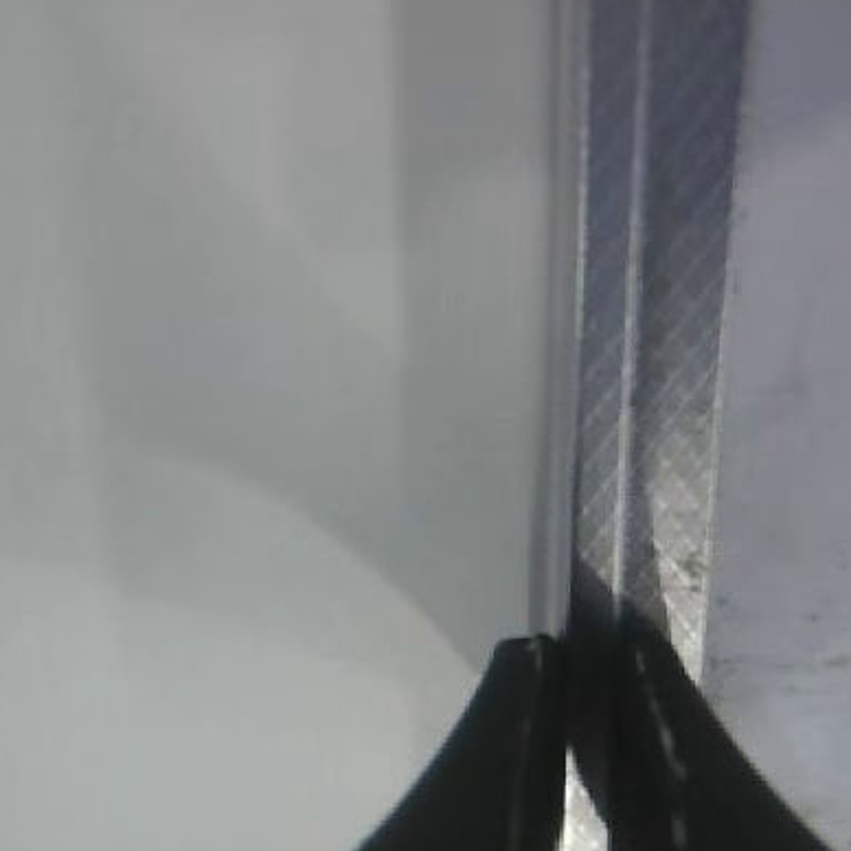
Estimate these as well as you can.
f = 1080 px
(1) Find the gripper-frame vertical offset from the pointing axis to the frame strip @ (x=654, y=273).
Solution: 0.052m up.
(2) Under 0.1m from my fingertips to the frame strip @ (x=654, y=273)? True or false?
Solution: True.
